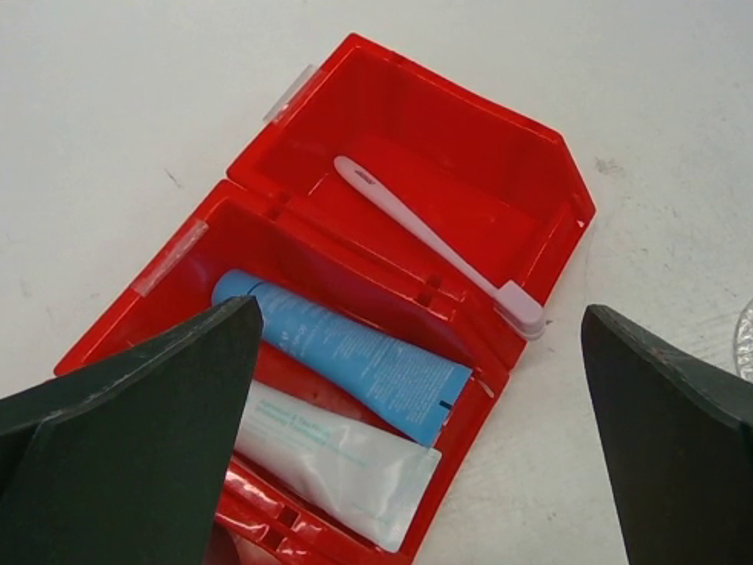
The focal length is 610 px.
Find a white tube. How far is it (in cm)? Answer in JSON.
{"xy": [368, 476], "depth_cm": 27.9}
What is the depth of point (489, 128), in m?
0.34
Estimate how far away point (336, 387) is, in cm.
33.3
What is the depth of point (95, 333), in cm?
26.8
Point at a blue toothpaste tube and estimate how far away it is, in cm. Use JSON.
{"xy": [405, 384], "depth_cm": 30.3}
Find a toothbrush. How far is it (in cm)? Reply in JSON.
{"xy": [519, 307], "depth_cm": 29.7}
